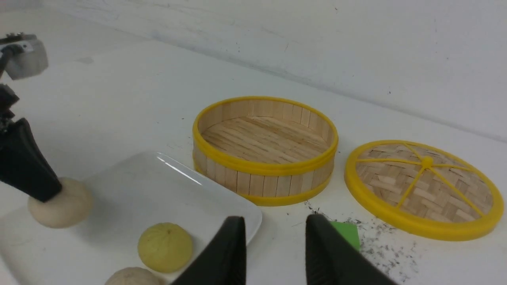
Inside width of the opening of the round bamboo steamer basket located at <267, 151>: 21.3 centimeters
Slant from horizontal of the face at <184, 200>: 2°
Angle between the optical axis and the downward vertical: 59°
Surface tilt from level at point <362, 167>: 16°
